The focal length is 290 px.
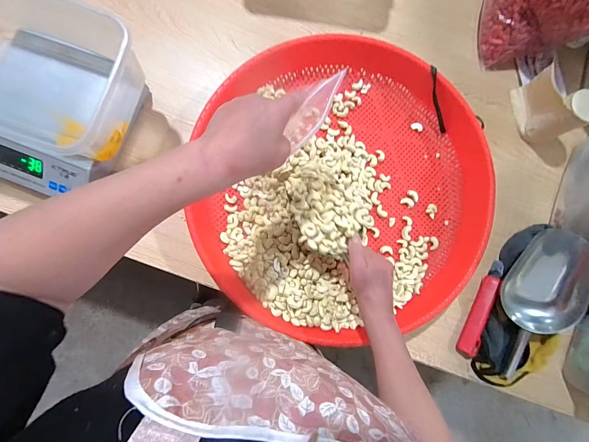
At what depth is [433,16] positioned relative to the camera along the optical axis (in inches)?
23.13

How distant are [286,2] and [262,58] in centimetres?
18.5

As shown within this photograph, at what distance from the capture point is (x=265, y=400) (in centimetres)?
19.2

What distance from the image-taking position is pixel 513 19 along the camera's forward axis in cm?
52.5

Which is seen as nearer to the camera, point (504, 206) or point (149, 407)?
point (149, 407)

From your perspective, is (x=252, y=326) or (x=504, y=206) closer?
(x=252, y=326)

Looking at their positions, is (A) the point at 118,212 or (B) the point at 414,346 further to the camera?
(B) the point at 414,346

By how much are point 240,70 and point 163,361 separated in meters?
0.433

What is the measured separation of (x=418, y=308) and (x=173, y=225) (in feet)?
1.435

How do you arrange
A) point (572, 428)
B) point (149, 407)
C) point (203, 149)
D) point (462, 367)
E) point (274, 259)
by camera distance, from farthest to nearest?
1. point (572, 428)
2. point (462, 367)
3. point (274, 259)
4. point (203, 149)
5. point (149, 407)

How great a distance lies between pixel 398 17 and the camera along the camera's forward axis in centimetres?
58.0

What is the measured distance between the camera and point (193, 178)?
244 millimetres

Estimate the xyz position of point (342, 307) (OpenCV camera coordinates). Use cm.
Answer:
(8.0, 14.3, 49.0)

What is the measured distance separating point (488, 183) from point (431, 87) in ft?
0.629

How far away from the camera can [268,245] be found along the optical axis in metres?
0.490

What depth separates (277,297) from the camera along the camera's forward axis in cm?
46.4

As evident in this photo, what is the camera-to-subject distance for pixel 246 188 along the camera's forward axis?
0.520 m

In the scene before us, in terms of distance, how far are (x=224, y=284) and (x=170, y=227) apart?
150 mm

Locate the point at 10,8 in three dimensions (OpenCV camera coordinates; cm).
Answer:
(-42.1, -31.5, 43.7)

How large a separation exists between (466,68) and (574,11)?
159 mm

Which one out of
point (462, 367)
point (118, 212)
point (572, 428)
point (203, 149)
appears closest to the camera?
point (118, 212)

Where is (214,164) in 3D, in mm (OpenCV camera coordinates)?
(-68, -49, 252)

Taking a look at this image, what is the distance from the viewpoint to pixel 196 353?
221 millimetres
